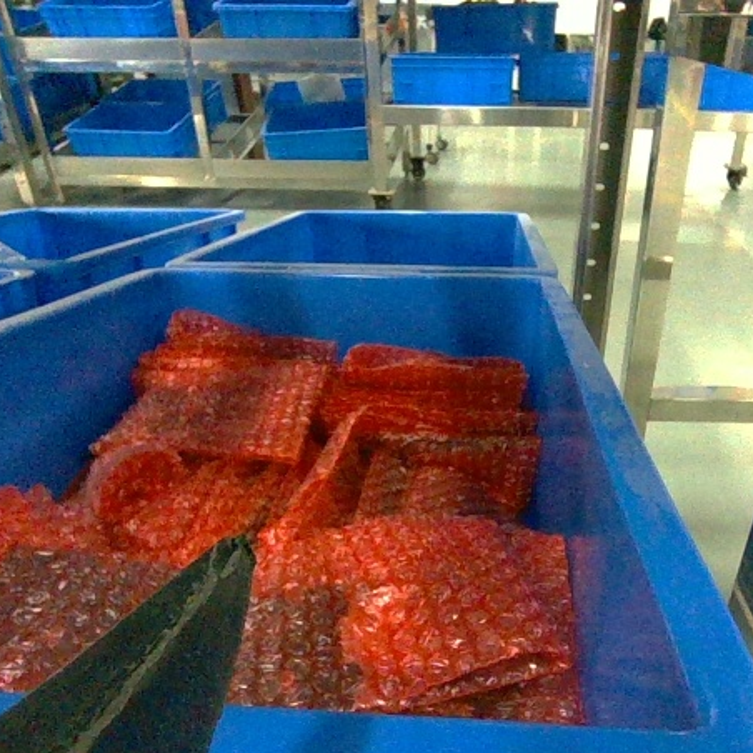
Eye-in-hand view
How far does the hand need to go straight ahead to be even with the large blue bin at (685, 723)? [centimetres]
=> 1.2 centimeters
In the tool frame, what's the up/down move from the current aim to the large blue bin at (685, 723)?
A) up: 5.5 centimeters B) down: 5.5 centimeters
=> B
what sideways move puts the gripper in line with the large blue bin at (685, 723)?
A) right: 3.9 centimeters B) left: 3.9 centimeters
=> A
